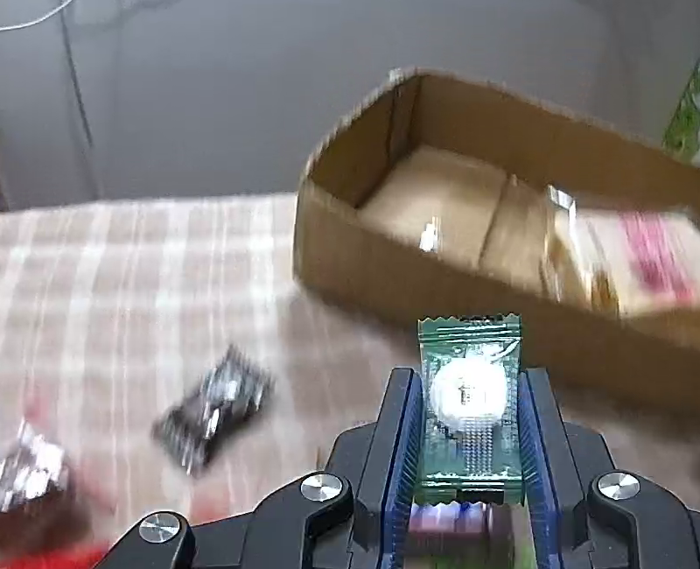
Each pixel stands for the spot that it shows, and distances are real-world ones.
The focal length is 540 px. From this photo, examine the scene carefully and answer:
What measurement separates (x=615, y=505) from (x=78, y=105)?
2.432 ft

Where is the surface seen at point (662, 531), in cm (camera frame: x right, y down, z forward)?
(4.2, 3.6, 6.1)

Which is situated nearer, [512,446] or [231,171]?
[512,446]

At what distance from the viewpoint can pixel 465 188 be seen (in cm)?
33.8

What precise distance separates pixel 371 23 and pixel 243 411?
56.4 cm

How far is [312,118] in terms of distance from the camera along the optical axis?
2.340 feet

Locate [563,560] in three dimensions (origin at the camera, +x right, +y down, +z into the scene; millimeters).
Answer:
(28, 40, 65)

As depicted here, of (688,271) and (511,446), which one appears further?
(688,271)

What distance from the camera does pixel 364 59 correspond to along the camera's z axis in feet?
2.179

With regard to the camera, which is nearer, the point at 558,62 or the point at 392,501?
the point at 392,501

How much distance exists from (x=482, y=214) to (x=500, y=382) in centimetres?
21.8

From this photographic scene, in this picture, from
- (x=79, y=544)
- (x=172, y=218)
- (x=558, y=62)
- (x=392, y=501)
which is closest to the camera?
(x=392, y=501)

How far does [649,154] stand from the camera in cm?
30.3

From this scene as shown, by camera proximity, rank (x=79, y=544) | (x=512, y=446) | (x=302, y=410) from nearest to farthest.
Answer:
(x=512, y=446), (x=79, y=544), (x=302, y=410)

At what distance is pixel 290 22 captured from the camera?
61.1 cm

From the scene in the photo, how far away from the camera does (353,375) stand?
24.2 cm

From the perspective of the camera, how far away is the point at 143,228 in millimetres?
295

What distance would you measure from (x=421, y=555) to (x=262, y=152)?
2.097 feet

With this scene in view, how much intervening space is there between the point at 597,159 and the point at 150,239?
0.284 m

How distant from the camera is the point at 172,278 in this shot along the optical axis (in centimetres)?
27.1

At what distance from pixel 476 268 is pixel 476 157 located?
0.177m

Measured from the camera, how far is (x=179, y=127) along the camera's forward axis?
683mm

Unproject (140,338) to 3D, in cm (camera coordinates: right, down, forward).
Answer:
(-10.1, 2.6, 24.4)
